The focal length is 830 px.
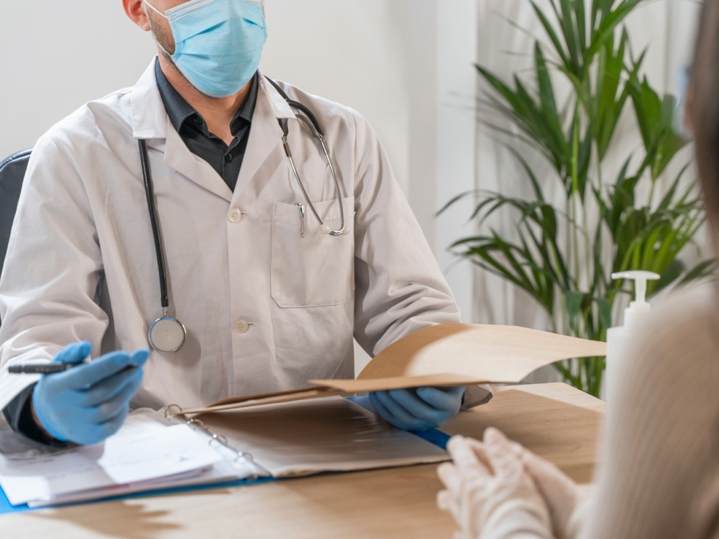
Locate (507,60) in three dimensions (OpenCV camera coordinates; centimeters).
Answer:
(49, -70, 274)

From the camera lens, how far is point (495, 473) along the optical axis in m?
0.77

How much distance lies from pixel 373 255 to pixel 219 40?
1.58ft

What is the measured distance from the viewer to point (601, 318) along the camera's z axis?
2409 millimetres

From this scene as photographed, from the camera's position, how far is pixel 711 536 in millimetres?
553

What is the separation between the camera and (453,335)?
1218mm

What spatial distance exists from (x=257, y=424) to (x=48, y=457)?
0.91ft

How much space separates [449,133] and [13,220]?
1.71 meters

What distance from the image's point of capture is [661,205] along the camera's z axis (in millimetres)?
2403

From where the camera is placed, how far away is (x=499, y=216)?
2.80m

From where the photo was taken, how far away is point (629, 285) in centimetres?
255

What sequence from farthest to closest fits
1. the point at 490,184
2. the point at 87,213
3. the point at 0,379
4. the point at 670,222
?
the point at 490,184 → the point at 670,222 → the point at 87,213 → the point at 0,379

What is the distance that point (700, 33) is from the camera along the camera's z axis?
1.76 ft

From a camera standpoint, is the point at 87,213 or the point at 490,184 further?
the point at 490,184

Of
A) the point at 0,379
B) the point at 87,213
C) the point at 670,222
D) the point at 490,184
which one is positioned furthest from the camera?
the point at 490,184

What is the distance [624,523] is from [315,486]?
1.53 ft

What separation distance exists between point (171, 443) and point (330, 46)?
6.08ft

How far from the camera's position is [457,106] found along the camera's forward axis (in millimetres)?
2773

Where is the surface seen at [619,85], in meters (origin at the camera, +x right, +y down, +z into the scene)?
(0.82, -0.58, 2.59)

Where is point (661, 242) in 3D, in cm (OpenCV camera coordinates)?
(91, -8, 247)

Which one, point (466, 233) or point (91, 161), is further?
point (466, 233)

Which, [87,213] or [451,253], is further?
[451,253]

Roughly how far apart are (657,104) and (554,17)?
1.66 feet
